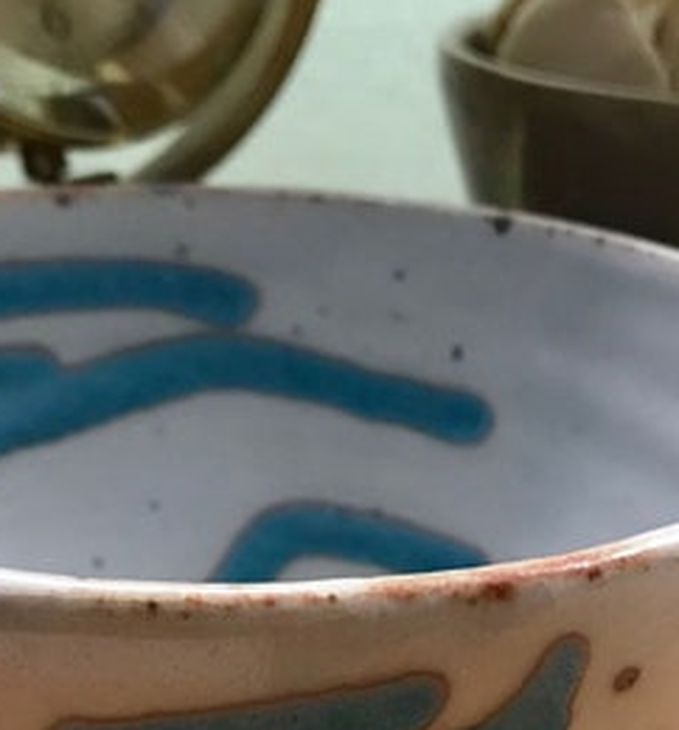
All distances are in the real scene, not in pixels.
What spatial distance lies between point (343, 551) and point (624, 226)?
0.10 meters

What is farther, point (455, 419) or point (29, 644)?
point (455, 419)

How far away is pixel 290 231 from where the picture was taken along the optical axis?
0.42m

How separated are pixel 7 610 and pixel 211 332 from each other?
0.22 m

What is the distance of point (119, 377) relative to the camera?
1.39 ft

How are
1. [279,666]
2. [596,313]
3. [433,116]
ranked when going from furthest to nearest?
[433,116] > [596,313] > [279,666]

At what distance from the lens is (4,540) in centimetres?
41

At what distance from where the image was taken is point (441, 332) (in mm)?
413

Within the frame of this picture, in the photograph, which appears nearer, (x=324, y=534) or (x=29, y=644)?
(x=29, y=644)

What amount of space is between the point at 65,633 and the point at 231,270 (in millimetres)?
216

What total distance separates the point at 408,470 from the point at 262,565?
4cm

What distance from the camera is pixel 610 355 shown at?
0.38m

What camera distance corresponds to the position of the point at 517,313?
40 cm

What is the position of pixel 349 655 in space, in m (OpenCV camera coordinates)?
(0.00, 0.03, 0.21)

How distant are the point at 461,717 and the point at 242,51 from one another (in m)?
0.30

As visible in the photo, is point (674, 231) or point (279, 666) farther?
point (674, 231)

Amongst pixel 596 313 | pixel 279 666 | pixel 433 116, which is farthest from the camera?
pixel 433 116

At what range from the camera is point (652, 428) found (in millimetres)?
375

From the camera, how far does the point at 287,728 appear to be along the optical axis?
21 centimetres

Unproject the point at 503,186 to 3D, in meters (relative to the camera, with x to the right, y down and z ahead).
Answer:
(0.04, -0.04, 0.45)

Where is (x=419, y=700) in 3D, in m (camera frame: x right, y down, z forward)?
(0.01, 0.04, 0.22)

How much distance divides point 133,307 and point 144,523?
2.0 inches

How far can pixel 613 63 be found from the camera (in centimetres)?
44
